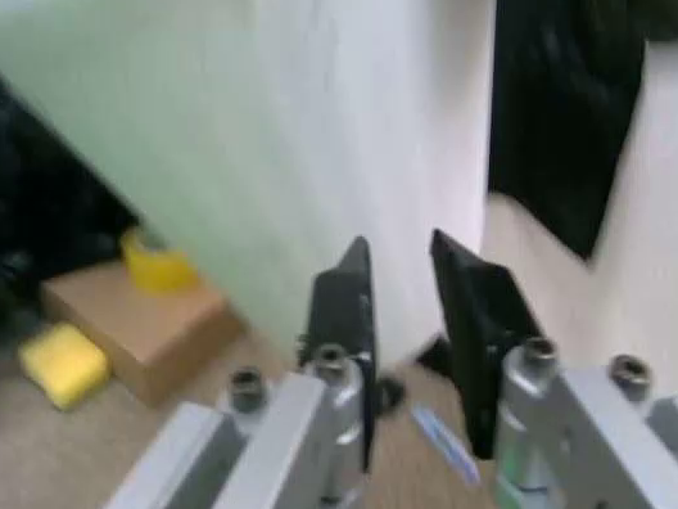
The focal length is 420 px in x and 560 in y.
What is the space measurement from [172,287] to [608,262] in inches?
22.49

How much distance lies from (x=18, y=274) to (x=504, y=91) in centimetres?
70.7

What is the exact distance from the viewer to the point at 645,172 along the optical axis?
38.6cm

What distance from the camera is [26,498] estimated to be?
45.2 cm

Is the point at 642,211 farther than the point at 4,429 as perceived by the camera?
No

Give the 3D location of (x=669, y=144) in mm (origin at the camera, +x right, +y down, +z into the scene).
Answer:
(307, -76, 368)

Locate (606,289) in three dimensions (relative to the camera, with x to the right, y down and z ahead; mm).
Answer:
(287, 28, 430)

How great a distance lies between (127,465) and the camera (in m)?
0.483

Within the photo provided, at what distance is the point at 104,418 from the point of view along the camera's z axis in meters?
0.534

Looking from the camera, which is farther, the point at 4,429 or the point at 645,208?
the point at 4,429

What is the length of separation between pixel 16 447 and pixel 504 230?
0.605 metres

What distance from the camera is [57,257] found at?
0.659 meters

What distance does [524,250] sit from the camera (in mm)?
473

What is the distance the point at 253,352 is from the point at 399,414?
0.230 meters

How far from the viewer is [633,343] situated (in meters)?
0.425

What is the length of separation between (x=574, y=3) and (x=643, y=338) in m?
0.266

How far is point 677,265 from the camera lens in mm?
385

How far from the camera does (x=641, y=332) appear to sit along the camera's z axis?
1.367 feet

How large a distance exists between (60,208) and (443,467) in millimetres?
637

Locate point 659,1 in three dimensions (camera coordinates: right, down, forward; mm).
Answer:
(248, -147, 309)
